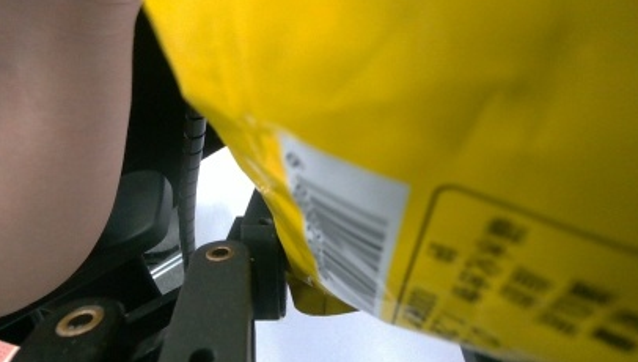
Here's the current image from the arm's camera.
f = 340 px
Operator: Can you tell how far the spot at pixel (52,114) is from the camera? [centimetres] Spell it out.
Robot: Fourteen centimetres.
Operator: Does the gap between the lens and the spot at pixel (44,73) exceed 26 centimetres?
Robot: No.
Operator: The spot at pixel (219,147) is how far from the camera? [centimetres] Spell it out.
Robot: Forty centimetres.
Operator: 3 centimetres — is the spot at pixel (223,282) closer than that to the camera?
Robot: No.
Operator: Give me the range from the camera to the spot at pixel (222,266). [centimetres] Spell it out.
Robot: Eight centimetres.
